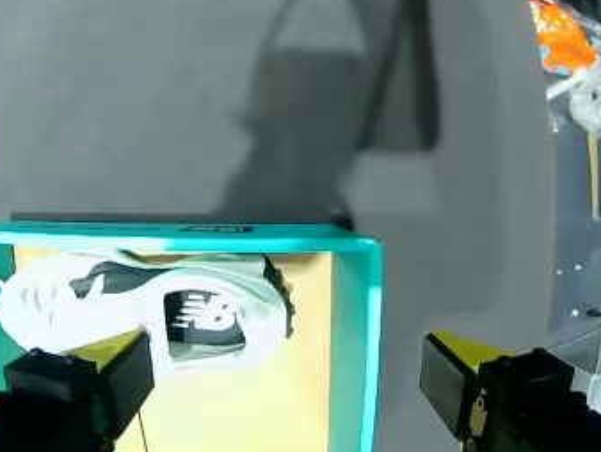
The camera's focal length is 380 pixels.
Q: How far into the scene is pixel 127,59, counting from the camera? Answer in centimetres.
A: Approx. 34.0 centimetres.
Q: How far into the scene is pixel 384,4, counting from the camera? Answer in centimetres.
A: Approx. 35.9 centimetres.
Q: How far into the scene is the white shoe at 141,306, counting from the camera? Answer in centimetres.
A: Approx. 25.8 centimetres.
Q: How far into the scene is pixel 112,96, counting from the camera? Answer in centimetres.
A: Approx. 34.1 centimetres.
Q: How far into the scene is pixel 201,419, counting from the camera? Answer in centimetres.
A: Approx. 36.3 centimetres.
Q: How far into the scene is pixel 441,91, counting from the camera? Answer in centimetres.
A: Approx. 37.0 centimetres.
